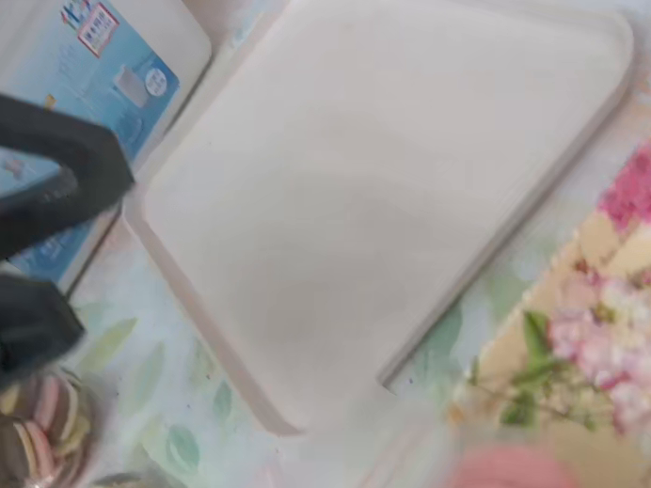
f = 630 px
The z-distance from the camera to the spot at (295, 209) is 36.4 cm.
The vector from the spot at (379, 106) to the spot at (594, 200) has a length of 14.8 cm.
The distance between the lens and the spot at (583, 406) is 20.4 cm.
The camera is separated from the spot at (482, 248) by 25.8 cm.
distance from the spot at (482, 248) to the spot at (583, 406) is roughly 7.5 cm
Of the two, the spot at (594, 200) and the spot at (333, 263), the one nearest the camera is the spot at (594, 200).
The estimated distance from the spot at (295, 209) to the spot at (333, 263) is 5.6 cm.
